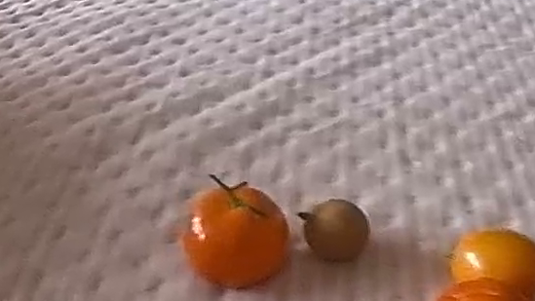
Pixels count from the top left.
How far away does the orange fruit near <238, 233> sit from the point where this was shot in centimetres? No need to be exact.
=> roughly 26 cm
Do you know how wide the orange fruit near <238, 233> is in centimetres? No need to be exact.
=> roughly 4 cm
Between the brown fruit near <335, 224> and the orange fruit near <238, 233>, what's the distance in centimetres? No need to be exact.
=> roughly 4 cm
